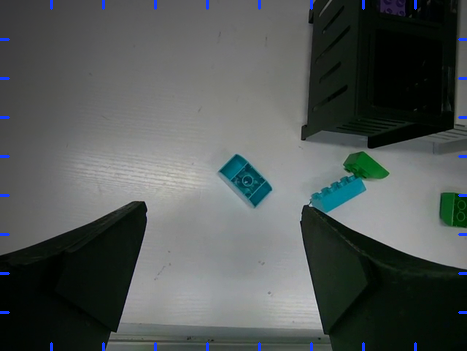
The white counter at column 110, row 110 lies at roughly 35.3 centimetres from the camera.
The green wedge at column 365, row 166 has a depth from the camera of 36.7 centimetres.
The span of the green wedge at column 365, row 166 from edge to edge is 2.9 centimetres.
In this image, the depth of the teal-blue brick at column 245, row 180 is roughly 34.3 centimetres.
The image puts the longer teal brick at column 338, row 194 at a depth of 36.0 centimetres.
